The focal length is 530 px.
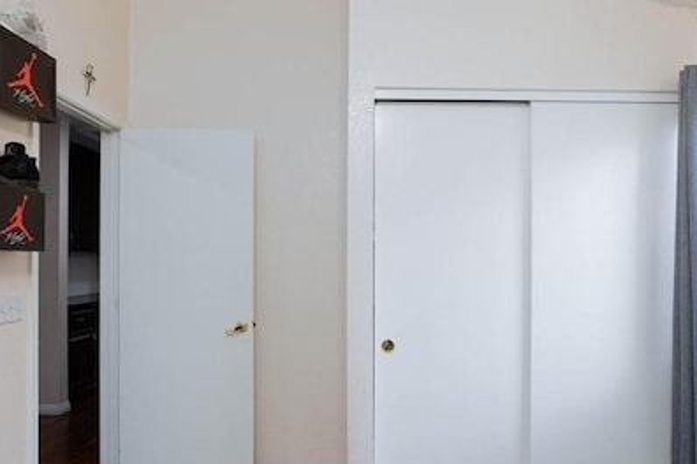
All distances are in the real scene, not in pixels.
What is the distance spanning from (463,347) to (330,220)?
1213 mm

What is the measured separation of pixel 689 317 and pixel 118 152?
123 inches

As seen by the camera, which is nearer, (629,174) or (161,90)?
(629,174)

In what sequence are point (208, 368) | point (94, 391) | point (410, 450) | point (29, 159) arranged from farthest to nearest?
point (94, 391) → point (208, 368) → point (410, 450) → point (29, 159)

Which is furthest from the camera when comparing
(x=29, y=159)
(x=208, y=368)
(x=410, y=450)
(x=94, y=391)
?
(x=94, y=391)

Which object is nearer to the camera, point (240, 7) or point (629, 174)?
point (629, 174)

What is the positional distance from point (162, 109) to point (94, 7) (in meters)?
0.65

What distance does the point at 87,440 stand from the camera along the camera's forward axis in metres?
3.89

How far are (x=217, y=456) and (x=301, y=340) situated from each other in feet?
2.77

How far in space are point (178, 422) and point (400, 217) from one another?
1.83 m

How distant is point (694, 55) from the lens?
2546 millimetres

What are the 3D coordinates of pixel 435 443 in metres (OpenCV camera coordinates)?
(0.43, 1.04, 2.53)

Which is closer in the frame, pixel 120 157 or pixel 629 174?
pixel 629 174

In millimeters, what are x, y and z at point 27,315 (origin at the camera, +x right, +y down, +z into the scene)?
(-1356, 358, 2272)

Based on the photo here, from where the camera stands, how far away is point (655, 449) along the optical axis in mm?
2467

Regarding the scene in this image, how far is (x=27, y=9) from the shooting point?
6.96 feet

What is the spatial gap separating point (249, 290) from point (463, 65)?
68.5 inches

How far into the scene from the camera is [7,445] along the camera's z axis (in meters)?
2.11

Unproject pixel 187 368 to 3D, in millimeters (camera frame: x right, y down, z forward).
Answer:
(-959, 820, 3161)

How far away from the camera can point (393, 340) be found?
2575mm

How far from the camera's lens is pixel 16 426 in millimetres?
2168

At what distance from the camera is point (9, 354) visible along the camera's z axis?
7.05 feet

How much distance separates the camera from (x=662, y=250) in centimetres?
251
